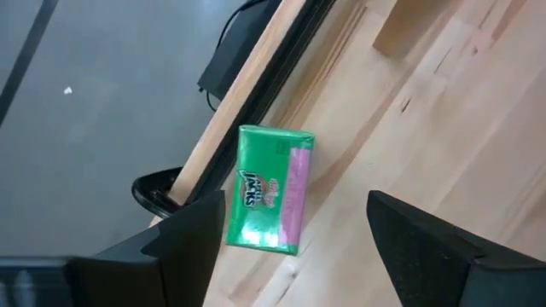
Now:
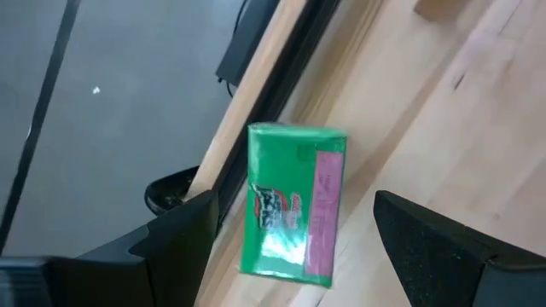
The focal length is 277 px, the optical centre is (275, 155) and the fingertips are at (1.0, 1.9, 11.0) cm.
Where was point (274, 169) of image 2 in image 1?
[257, 159]
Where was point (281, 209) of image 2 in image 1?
[261, 191]
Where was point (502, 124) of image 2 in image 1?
[436, 142]
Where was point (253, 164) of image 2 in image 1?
[241, 154]
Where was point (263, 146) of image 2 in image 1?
[250, 141]
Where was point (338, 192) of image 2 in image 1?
[305, 179]
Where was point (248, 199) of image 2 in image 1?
[236, 182]
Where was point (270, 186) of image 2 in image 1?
[253, 172]
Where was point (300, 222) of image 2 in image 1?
[276, 201]
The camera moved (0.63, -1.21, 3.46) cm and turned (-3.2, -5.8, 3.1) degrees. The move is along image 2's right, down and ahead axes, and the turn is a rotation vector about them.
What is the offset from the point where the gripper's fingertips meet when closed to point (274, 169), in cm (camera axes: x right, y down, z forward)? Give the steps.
In image 1: (257, 159)
Lens distortion: small
Without the rotation = (257, 159) rotated by (3.2, 5.8, -3.1) degrees = (285, 144)
Disparity in y = 144 − 169 = -25 px
Pixels from centre = 144 − 155 = -11 px
Depth = (focal length × move down − pixels from centre × move ahead) ÷ disparity = (277 × (-1.21) − (-11) × 3.46) ÷ (-25) = (-335.17 − (-38.06)) ÷ (-25) = -297.11 ÷ (-25) = 11.9 cm
Right of the camera = (x − centre x) × depth ÷ focal length = (274 − 275) × 11.9 ÷ 277 = 0.0 cm
Down from the camera = (y − centre y) × depth ÷ focal length = (169 − 155) × 11.9 ÷ 277 = 0.6 cm
From the fingertips = (right, down, depth) − fingertips = (0.0, 0.6, 11.9) − (1.0, 1.9, 11.0) = (-1.0, -1.3, 0.9) cm
Between the fingers? maybe
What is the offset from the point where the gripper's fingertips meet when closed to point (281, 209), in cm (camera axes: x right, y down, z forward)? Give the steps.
In image 1: (261, 191)
Lens distortion: small
Without the rotation = (261, 191) rotated by (3.2, 5.8, -3.1) degrees = (291, 175)
Disparity in y = 175 − 209 = -34 px
Pixels from centre = 175 − 155 = 20 px
Depth = (focal length × move down − pixels from centre × move ahead) ÷ disparity = (277 × (-1.21) − 20 × 3.46) ÷ (-34) = (-335.17 − 69.2) ÷ (-34) = -404.37 ÷ (-34) = 11.9 cm
Right of the camera = (x − centre x) × depth ÷ focal length = (281 − 275) × 11.9 ÷ 277 = 0.3 cm
Down from the camera = (y − centre y) × depth ÷ focal length = (209 − 155) × 11.9 ÷ 277 = 2.3 cm
From the fingertips = (right, down, depth) − fingertips = (0.3, 2.3, 11.9) − (1.0, 1.9, 11.0) = (-0.7, 0.4, 0.9) cm
Between the fingers? maybe
